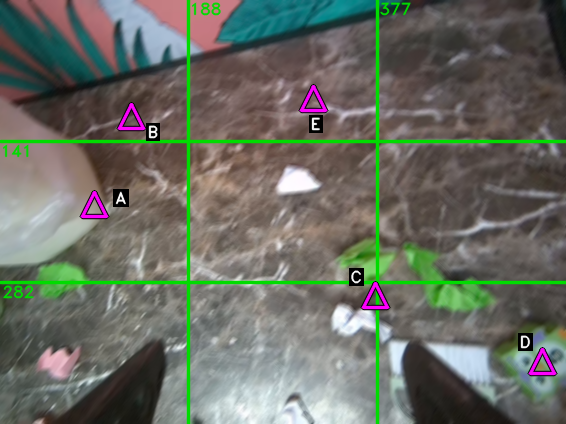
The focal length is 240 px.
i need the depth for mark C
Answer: 310 millimetres or so.
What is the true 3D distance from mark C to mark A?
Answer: Straight line: 465 millimetres.
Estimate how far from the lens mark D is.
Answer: That's 248 millimetres.
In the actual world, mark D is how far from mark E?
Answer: About 412 millimetres.
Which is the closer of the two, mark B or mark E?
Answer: Mark E is nearer.
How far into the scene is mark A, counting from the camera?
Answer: 404 millimetres, roughly.
